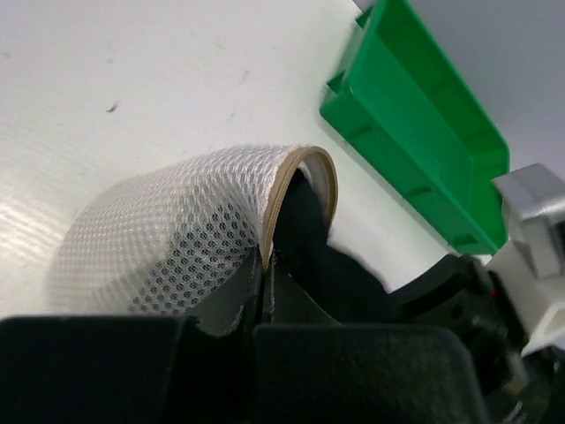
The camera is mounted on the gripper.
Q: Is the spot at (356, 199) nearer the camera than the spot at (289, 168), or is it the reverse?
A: the spot at (289, 168)
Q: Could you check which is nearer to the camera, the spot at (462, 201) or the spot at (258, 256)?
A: the spot at (258, 256)
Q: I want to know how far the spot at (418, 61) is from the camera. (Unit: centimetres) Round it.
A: 54 centimeters
